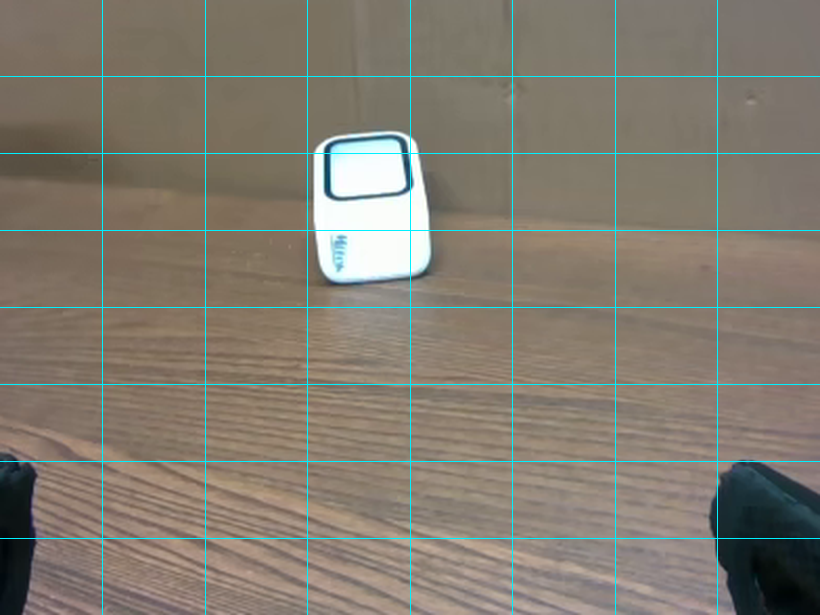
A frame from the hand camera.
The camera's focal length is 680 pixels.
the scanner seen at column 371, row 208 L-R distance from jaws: left by 0.7 inches
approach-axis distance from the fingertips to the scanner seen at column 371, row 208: 16.5 inches
